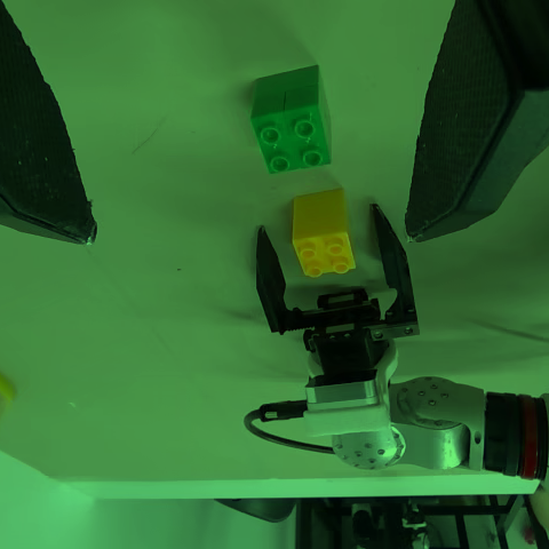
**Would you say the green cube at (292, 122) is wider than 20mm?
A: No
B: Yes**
B

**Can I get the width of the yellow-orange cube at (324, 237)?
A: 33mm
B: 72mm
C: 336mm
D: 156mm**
A

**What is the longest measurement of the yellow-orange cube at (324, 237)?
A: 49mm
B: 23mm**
A

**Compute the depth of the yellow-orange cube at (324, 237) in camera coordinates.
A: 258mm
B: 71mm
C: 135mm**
A

